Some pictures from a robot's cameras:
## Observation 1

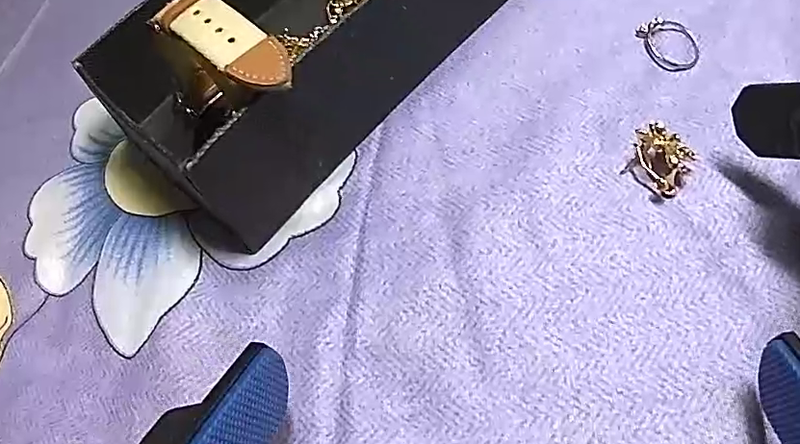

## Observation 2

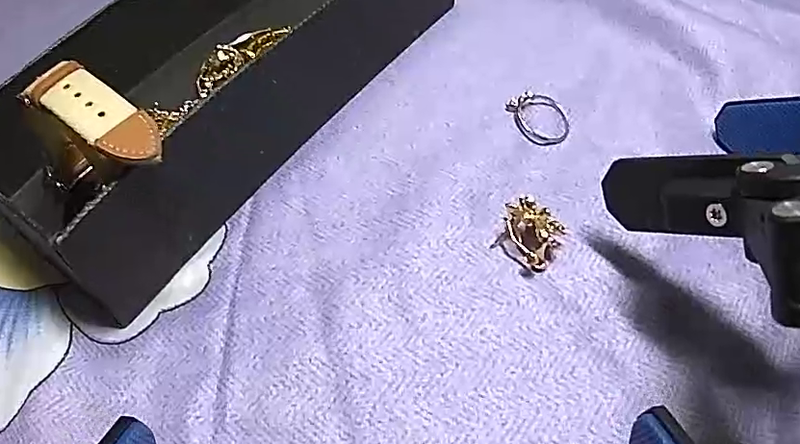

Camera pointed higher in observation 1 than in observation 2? no
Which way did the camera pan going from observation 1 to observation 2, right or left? right
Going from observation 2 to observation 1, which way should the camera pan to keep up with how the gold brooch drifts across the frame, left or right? right
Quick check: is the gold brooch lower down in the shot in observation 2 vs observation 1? yes
